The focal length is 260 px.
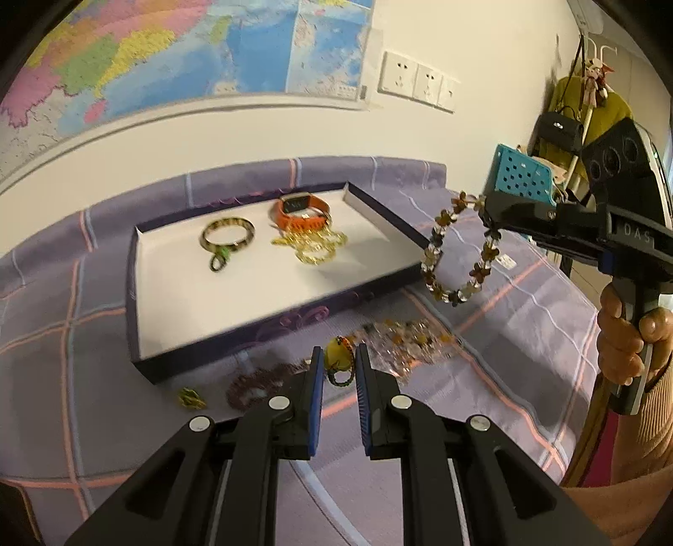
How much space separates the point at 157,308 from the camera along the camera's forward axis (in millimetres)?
189

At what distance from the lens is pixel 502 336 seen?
227 mm

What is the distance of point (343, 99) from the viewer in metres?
0.351

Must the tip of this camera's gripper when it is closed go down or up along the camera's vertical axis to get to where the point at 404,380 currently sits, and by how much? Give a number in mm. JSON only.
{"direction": "down", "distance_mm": 34}

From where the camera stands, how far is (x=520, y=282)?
11.97 inches

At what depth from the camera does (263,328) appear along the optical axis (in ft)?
0.571

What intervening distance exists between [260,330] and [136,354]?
0.308ft

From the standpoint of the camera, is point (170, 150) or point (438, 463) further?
point (170, 150)

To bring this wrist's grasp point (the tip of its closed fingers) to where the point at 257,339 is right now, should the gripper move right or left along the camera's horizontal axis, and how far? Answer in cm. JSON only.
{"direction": "left", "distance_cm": 5.8}

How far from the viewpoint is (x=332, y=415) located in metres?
0.158

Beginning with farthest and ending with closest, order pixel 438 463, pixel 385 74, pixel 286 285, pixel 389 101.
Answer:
pixel 389 101
pixel 385 74
pixel 286 285
pixel 438 463

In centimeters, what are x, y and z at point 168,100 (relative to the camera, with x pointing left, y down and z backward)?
(22.0, -24.8, -21.2)

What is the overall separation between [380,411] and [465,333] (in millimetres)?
185

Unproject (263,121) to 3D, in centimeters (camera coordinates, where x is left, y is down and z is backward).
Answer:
(11.0, -25.3, -31.6)

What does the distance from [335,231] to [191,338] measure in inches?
8.09

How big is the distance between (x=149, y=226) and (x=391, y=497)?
0.342 m

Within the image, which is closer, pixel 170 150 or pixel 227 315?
pixel 227 315

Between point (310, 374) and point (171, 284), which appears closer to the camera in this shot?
point (310, 374)

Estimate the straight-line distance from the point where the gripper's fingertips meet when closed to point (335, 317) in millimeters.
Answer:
88

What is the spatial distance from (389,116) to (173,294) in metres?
0.481

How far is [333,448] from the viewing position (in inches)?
5.56

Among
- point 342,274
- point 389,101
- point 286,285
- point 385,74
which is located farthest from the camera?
point 389,101

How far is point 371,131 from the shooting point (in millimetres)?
423

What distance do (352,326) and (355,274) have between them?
0.065 meters

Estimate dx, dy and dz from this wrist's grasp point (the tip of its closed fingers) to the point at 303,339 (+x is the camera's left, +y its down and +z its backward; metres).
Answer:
(0.026, 0.004, -0.067)

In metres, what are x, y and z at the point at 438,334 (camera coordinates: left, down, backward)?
(-0.092, 0.041, -0.221)

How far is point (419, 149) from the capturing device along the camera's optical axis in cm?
51.5
